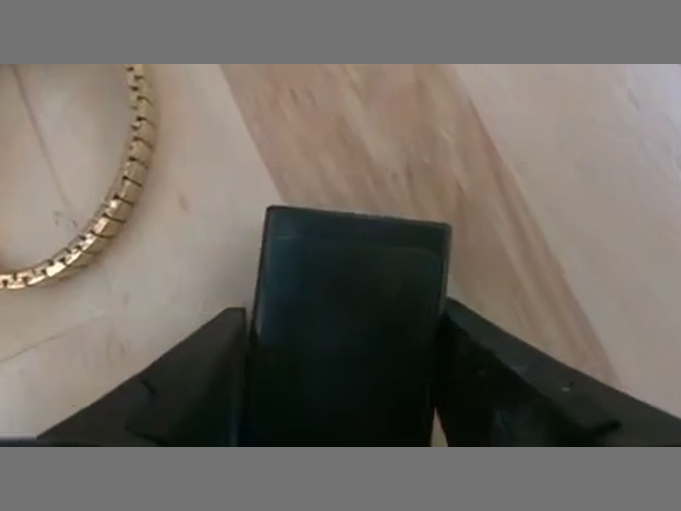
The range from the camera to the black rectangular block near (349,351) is 97 millimetres.
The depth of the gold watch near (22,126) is 112 millimetres.
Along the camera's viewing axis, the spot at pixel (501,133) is 115 millimetres out.
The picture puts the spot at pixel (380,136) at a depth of 115 millimetres.
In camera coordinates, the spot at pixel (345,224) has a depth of 97 millimetres.
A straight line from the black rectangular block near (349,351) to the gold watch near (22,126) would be 87 millimetres long.
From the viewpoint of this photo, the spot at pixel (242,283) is 111 millimetres away.
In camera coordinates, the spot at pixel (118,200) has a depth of 106 millimetres.
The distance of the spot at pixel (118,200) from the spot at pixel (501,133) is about 81 millimetres.
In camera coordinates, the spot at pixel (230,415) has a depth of 88 millimetres.
